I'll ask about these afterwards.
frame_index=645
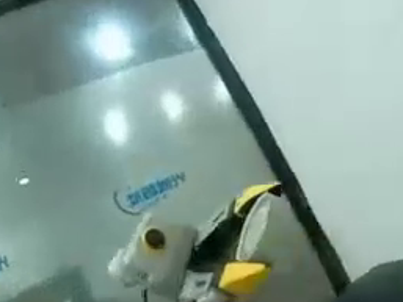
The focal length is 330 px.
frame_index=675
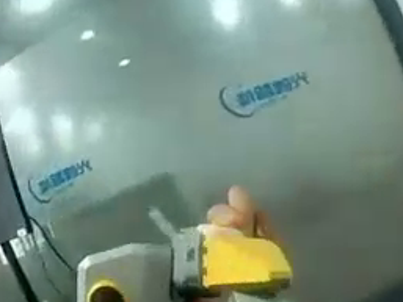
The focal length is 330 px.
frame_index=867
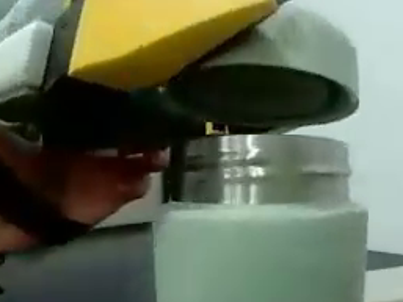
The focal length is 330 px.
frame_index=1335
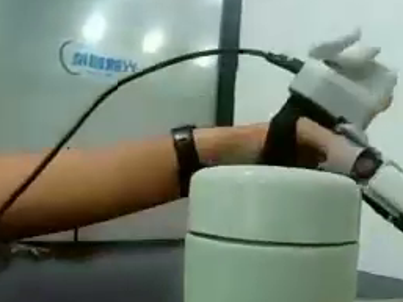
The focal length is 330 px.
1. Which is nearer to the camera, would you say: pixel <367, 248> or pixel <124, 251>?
Pixel <367, 248>.
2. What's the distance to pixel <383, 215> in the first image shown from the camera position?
763 millimeters.
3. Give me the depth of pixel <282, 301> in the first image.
960 millimeters.
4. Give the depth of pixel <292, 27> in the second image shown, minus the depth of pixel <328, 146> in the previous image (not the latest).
768 millimeters.
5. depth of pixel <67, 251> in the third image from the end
939 millimeters.
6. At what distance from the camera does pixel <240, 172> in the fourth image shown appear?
90 millimeters.
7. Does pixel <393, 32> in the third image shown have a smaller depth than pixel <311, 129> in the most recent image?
No.
